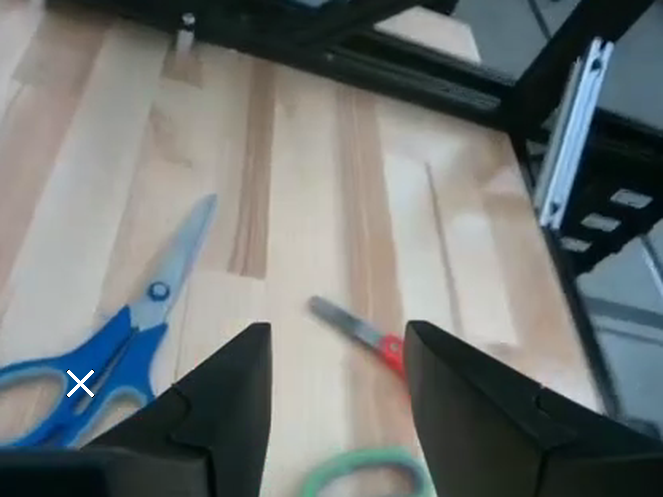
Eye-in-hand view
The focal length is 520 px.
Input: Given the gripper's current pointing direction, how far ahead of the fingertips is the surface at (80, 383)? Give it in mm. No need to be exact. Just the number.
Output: 100
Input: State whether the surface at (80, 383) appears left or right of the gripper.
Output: left
